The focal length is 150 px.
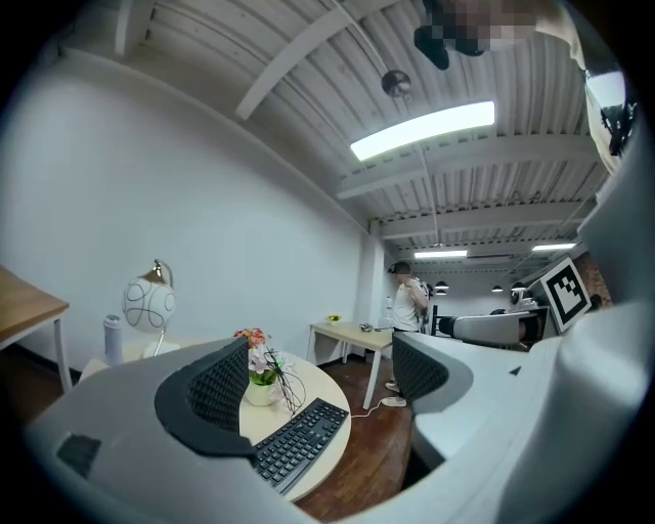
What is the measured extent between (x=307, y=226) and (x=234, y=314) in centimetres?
133.9

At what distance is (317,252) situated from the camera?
214.2cm

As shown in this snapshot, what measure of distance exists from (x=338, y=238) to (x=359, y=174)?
105.4cm

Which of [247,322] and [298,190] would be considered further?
[298,190]

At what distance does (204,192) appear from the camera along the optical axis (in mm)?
1051

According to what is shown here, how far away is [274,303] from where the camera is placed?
1626 mm

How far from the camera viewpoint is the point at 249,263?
4.641ft

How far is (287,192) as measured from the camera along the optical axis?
1.741 meters

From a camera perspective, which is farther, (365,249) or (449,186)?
(365,249)

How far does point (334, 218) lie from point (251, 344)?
2159 mm

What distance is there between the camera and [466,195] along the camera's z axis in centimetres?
196.3

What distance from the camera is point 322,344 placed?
2.183 metres

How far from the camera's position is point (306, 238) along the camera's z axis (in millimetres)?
1980

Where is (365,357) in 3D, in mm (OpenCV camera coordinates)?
(756, 1903, 2711)

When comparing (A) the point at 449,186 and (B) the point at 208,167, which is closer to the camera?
(B) the point at 208,167

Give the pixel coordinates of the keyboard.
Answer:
(300,441)

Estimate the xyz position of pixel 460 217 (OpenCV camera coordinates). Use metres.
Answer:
(2.468, -0.822, 2.301)

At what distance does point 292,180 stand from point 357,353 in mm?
3189
